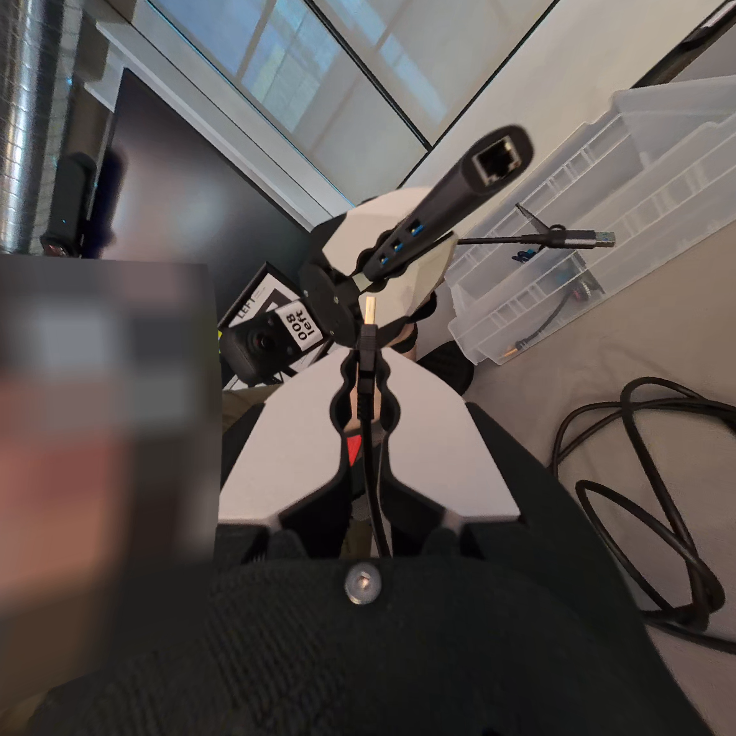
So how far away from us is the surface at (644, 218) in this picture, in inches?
10.8 in

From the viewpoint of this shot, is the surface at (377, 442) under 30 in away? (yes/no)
yes

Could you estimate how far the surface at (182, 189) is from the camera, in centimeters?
132.1 cm

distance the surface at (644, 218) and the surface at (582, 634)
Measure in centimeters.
35.9 cm

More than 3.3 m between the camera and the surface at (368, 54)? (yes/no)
no

